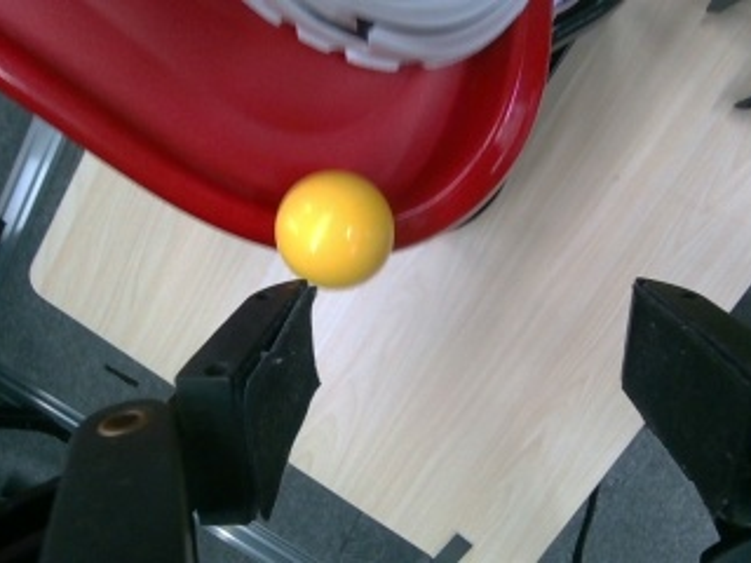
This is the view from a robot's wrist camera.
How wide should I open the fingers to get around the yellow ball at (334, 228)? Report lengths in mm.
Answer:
30 mm
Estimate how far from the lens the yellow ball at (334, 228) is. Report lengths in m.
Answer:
0.125 m
